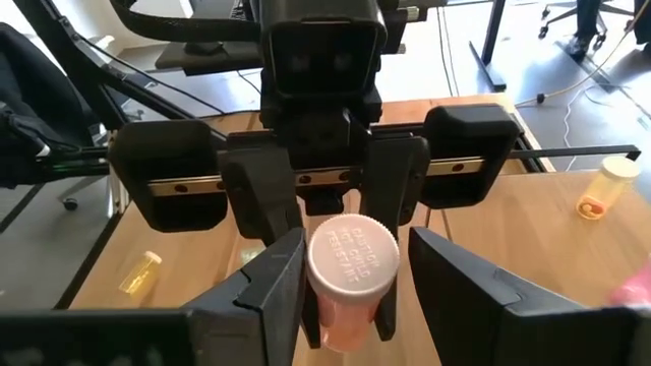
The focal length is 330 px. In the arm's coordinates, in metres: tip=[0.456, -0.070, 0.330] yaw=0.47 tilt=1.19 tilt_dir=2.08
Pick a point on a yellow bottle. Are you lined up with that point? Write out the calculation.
Yellow bottle: at (617, 174)
Where the gripper would land, going straight down: (364, 239)
Gap right in the picture ≈ 0.222 m
Gap up in the picture ≈ 0.142 m
Picture right, in the arm's axes = (cos(yaw), sin(yaw)) = (cos(0.47), sin(0.47)) = (0.892, 0.453)
Picture up, in the arm's axes = (-sin(yaw), cos(yaw)) = (-0.453, 0.892)
Move = gap right × picture right + gap up × picture up = 0.222 × (0.892, 0.453) + 0.142 × (-0.453, 0.892) = (0.134, 0.227) m
Target = tip + move = (0.456, -0.070) + (0.134, 0.227) = (0.590, 0.157) m
Distance to move = √(0.134² + 0.227²) = 0.264 m
Lined up (within 0.02 m)? 0.264 ≥ 0.02, so no
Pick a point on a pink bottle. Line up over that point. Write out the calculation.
Pink bottle: at (353, 254)
Where the gripper would land, going straight down: (364, 239)
Gap right in the picture ≈ -0.004 m
Gap up in the picture ≈ -0.014 m
Picture right, in the arm's axes = (cos(yaw), sin(yaw)) = (cos(0.47), sin(0.47)) = (0.892, 0.453)
Picture up, in the arm's axes = (-sin(yaw), cos(yaw)) = (-0.453, 0.892)
Move = gap right × picture right + gap up × picture up = -0.004 × (0.892, 0.453) + (-0.014) × (-0.453, 0.892) = (0.003, -0.014) m
Target = tip + move = (0.456, -0.070) + (0.003, -0.014) = (0.459, -0.084) m
Distance to move = √(0.003² + (-0.014)²) = 0.014 m
Lined up before the move (within 0.02 m)? 0.014 < 0.02, so yes
